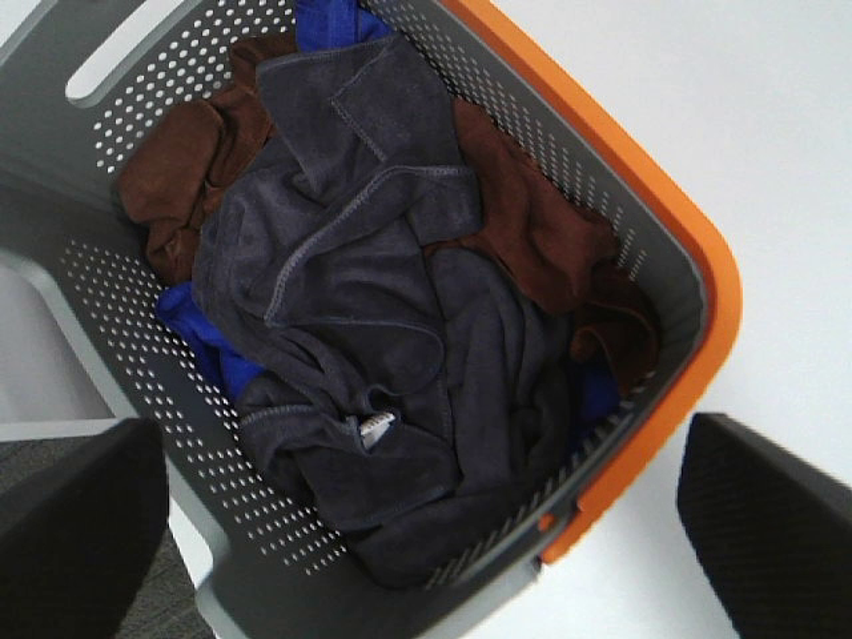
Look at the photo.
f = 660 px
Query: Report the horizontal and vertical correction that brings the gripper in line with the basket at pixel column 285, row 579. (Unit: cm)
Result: Left by 6.5 centimeters, down by 17.4 centimeters
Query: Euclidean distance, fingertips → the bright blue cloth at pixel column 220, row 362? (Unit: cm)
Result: 35.0 centimeters
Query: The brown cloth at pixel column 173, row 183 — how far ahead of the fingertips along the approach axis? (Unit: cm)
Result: 35.7 centimeters
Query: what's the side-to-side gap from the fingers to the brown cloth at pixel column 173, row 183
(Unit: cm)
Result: Left by 16.8 centimeters
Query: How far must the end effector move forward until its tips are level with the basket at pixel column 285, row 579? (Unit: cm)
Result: 15.1 centimeters
